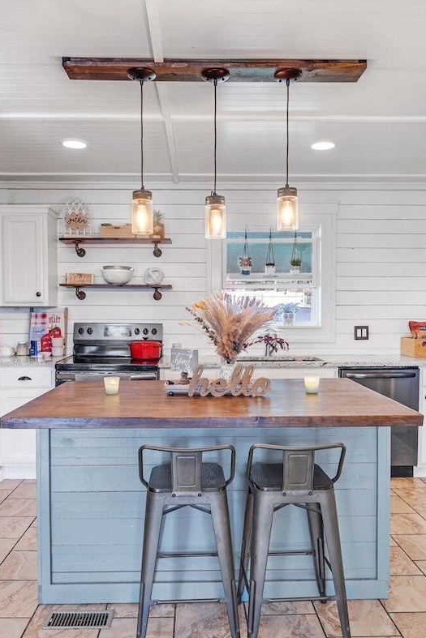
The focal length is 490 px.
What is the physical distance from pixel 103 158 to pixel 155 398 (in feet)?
7.81

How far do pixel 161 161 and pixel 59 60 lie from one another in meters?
1.62

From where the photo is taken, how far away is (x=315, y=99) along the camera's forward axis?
9.44 ft

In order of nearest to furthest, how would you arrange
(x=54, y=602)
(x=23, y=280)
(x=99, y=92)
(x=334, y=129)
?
1. (x=54, y=602)
2. (x=99, y=92)
3. (x=334, y=129)
4. (x=23, y=280)

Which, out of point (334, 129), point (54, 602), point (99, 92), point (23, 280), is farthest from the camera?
point (23, 280)

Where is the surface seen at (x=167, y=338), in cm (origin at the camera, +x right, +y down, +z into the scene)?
(-43, 19, 463)

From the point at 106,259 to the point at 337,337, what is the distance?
7.56 feet

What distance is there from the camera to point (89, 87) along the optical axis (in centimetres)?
270

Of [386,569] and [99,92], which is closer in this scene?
[386,569]

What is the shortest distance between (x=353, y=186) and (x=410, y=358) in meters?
1.69

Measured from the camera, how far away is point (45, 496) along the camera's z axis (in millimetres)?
2260

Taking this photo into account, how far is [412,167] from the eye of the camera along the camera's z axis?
4.21 metres

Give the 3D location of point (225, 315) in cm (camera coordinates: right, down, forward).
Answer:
(6, -1, 236)

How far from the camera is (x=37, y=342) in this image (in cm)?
446

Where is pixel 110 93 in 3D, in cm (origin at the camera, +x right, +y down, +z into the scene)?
(-57, -125, 277)

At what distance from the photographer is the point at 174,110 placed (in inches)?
118

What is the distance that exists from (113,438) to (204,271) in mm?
2597

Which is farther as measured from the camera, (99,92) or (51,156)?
(51,156)

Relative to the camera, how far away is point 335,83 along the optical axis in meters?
2.66

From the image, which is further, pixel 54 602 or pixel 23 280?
pixel 23 280

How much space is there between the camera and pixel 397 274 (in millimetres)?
4736

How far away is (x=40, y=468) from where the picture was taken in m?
2.26

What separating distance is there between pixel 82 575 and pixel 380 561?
4.64 ft
